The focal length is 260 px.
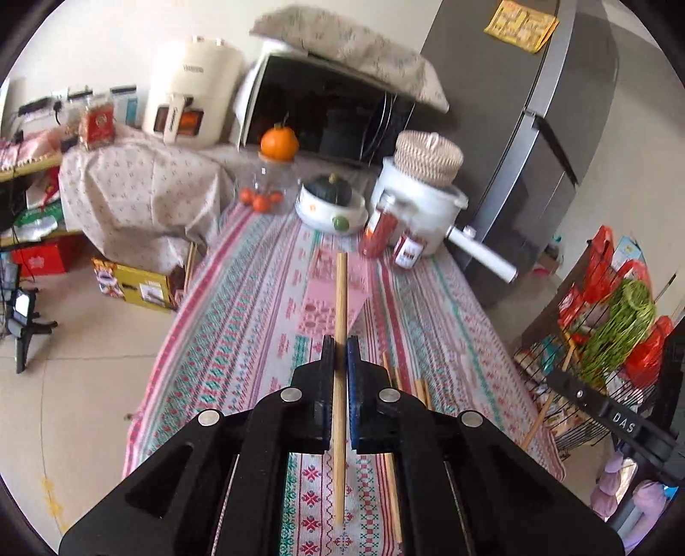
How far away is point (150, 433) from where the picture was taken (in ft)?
0.568

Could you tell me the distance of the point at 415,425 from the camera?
6.5 cm

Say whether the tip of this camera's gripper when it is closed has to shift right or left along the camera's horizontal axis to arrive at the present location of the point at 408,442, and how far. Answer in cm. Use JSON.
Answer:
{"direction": "right", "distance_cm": 1.8}

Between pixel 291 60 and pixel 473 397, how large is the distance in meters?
0.761

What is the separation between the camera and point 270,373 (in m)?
0.292

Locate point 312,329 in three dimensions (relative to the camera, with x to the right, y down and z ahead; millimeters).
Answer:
(-39, 66, 344)

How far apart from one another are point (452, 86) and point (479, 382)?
0.923 meters

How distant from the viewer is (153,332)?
22.13 inches

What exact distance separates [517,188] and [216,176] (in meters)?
0.819

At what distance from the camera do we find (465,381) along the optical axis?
0.370 metres

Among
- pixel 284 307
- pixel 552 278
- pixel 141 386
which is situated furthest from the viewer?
pixel 552 278

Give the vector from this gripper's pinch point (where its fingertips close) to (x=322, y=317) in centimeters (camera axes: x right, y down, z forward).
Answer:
(-2.5, 1.3, 19.9)

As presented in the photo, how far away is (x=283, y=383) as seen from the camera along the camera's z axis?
0.287 m

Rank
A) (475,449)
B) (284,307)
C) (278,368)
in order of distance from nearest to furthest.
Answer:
(475,449), (278,368), (284,307)

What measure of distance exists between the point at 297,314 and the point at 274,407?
0.313 metres

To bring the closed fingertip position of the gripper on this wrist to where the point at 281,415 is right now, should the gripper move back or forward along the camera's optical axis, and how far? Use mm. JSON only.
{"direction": "back", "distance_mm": 61}

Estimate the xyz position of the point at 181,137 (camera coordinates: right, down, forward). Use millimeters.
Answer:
(-398, -352, 496)

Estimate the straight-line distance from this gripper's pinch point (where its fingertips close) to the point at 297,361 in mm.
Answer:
207

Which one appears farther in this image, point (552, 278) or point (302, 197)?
point (552, 278)

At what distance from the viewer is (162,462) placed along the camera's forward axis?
0.144 ft

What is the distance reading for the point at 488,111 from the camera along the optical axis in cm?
60.2

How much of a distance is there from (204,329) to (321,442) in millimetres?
289

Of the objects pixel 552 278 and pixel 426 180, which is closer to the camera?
pixel 426 180

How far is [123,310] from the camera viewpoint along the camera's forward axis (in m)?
0.563

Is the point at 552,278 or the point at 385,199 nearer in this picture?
the point at 385,199

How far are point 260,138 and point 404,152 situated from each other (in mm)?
342

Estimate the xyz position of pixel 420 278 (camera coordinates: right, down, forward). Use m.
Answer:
(0.175, -0.002, 0.574)
